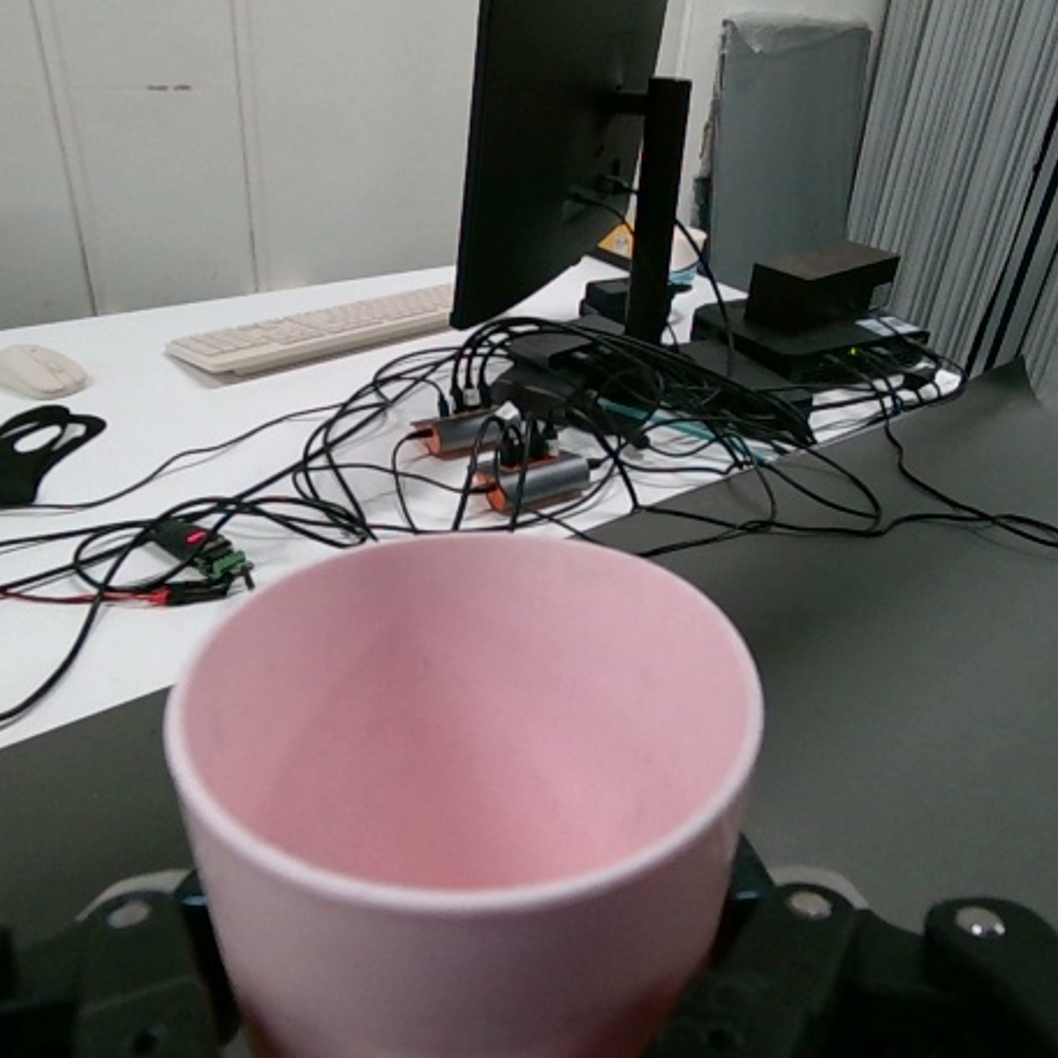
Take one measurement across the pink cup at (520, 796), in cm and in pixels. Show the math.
True size: about 6.1 cm
Edges: (179, 796), (744, 796)
Size in pixels = 744 - 179 = 565 px
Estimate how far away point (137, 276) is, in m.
2.108
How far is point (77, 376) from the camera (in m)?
0.928
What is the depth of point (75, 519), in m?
0.727
